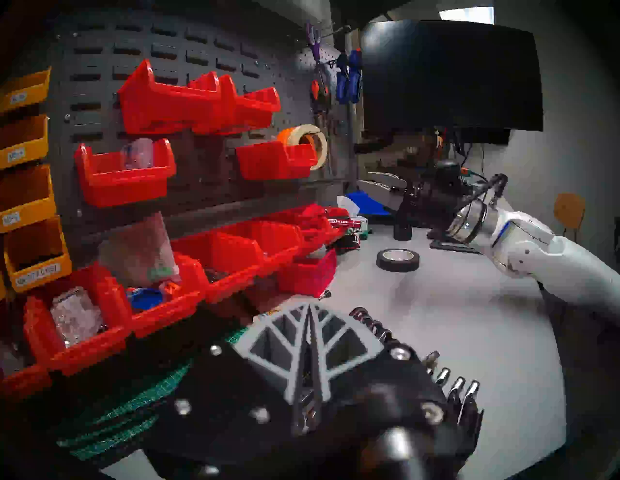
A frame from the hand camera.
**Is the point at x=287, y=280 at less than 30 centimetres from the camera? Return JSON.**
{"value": false}

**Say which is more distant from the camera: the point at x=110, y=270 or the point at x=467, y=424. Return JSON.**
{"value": "point at x=110, y=270"}

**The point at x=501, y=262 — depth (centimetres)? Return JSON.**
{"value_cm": 34.8}

